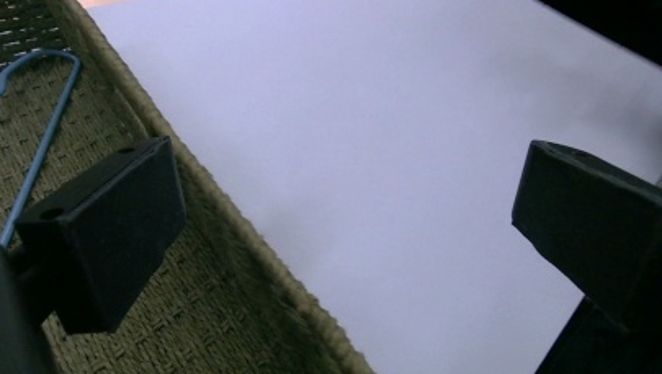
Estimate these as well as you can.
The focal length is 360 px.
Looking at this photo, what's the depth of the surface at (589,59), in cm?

~47.8 cm

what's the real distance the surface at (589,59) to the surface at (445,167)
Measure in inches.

~13.1 in

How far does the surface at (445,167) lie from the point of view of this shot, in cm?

~31.7 cm

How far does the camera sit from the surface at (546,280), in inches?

~10.6 in

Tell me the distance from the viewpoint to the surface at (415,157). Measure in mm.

~318 mm

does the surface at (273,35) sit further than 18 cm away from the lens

yes

